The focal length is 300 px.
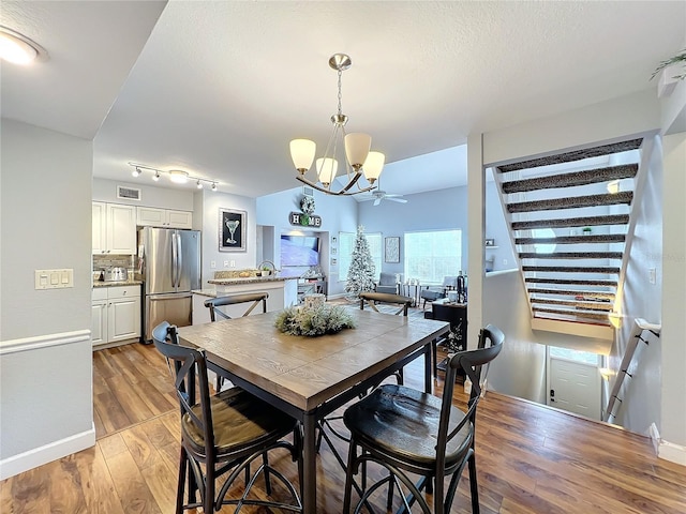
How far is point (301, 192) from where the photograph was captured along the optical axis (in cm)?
805

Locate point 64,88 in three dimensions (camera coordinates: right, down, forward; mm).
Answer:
(-1339, -813, 1435)

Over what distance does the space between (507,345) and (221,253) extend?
463 cm

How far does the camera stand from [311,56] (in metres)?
1.65

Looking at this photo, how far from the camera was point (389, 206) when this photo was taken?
9422mm

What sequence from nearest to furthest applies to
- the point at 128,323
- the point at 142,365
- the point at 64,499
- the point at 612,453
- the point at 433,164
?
1. the point at 64,499
2. the point at 612,453
3. the point at 142,365
4. the point at 128,323
5. the point at 433,164

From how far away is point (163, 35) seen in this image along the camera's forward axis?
1511mm

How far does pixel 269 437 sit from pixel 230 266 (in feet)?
15.0

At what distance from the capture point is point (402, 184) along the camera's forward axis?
8.42 meters

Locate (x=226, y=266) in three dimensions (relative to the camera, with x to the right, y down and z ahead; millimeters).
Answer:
(-2111, 165, 5410)

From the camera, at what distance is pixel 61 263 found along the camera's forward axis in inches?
75.8

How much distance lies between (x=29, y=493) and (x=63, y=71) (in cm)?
220

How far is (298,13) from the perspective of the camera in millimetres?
1359

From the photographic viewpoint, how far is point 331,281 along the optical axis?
9.08 metres

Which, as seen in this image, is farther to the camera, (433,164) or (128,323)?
(433,164)

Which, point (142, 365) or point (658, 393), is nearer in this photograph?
point (658, 393)

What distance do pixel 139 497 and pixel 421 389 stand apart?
2330 millimetres

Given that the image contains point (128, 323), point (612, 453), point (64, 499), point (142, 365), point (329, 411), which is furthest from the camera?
point (128, 323)

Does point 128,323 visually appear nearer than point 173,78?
No

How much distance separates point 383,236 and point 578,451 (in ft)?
25.7

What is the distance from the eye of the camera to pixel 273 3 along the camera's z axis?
1.31 metres

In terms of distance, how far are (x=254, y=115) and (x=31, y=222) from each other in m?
1.59

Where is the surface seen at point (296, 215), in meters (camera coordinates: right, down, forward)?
(-1.25, -1.11, 8.01)
